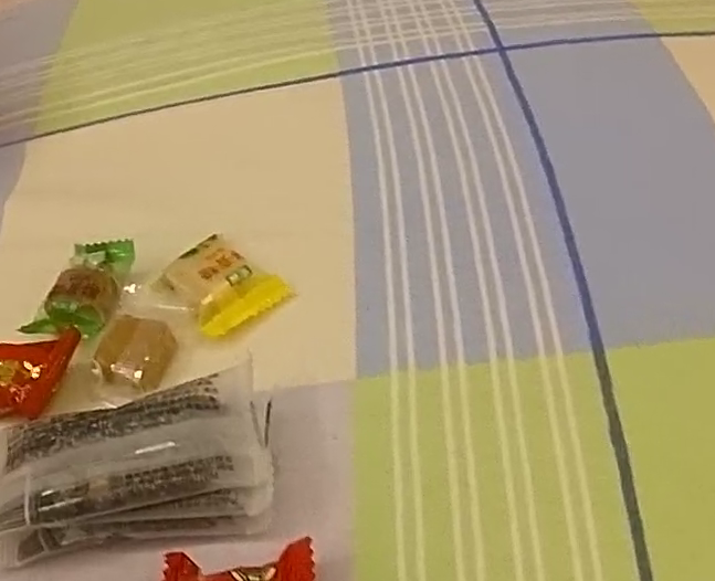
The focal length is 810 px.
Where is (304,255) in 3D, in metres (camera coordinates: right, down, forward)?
(-0.018, -0.012, 0.281)

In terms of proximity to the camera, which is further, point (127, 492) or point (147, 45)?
point (147, 45)

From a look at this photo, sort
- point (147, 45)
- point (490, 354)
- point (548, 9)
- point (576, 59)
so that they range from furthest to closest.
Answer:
point (147, 45), point (548, 9), point (576, 59), point (490, 354)

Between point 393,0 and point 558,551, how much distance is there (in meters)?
0.298

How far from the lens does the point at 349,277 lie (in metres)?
0.270

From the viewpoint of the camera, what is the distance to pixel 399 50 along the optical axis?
36.7 cm

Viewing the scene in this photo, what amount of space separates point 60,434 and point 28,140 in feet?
0.660

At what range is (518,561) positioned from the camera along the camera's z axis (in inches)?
7.61

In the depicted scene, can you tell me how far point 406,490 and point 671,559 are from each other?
0.235 feet

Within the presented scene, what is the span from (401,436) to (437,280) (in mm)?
60

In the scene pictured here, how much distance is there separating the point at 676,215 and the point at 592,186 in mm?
32

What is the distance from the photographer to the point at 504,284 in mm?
259

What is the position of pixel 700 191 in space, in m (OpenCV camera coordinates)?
(0.123, -0.039, 0.279)

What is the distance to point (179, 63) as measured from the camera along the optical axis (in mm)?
390

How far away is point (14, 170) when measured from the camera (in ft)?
1.152

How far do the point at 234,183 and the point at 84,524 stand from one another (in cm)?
15.4

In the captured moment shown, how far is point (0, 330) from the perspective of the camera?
27.8cm

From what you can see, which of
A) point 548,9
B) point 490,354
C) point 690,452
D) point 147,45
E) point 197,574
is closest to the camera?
point 197,574

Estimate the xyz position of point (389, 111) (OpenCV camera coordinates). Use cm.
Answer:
(1.4, -7.4, 33.4)

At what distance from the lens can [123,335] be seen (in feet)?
0.827

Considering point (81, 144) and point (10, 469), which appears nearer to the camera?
point (10, 469)

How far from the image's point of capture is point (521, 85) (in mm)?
337

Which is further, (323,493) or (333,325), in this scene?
(333,325)
